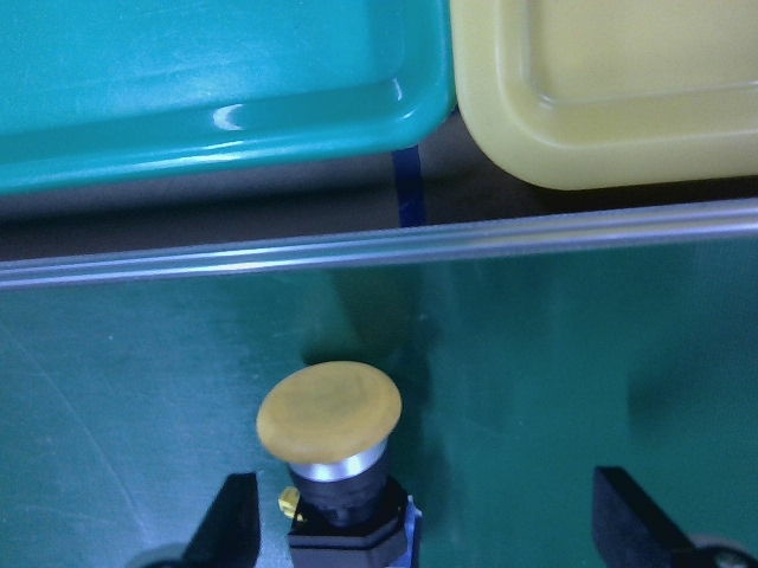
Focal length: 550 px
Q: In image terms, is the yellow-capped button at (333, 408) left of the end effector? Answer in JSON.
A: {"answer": true}
